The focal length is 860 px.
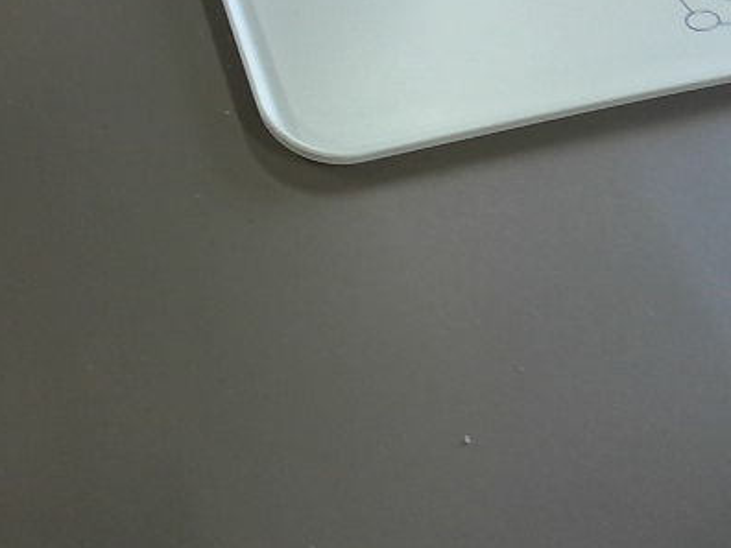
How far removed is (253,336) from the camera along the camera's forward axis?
323 mm

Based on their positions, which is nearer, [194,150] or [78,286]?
[78,286]

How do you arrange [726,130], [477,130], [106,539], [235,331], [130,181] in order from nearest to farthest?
1. [106,539]
2. [235,331]
3. [130,181]
4. [477,130]
5. [726,130]

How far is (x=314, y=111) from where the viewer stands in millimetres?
364

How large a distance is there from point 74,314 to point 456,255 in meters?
0.148

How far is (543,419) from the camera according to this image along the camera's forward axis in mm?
322

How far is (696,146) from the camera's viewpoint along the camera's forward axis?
1.267ft

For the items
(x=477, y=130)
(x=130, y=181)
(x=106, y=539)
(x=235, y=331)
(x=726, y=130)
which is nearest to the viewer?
(x=106, y=539)

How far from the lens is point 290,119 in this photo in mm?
361

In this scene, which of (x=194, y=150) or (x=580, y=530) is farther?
(x=194, y=150)

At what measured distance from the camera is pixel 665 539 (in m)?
0.308

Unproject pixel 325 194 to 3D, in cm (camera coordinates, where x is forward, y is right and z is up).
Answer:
(35.3, -1.6, 3.3)

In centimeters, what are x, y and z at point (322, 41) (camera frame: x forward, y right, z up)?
(38.1, -2.0, 10.5)

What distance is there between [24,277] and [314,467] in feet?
0.424

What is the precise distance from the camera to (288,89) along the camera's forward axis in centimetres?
36.7

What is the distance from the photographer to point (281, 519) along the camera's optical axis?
11.69 inches

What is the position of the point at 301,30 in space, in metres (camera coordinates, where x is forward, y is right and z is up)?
(0.382, -0.029, 0.110)

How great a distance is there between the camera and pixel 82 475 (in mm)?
296

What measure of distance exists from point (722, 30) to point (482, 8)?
0.399 feet

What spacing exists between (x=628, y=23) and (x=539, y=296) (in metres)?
0.158

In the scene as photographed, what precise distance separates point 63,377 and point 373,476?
0.115m

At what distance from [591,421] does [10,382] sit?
210 mm

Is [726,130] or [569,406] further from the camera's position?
[726,130]
